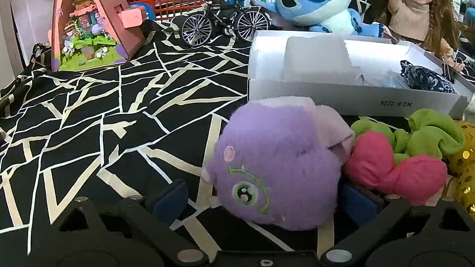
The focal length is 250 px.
Looking at the purple plush, how wide is it? Tell me briefly.

The purple plush: about 7cm.

The doll @ column 413, row 3 and the purple plush: which of them is farther from the lens? Tell me briefly.

The doll sits farther back.

What distance is there between the purple plush @ column 272, row 171 and the white box @ column 376, row 56? Tell me briefly.

Approximately 36cm.

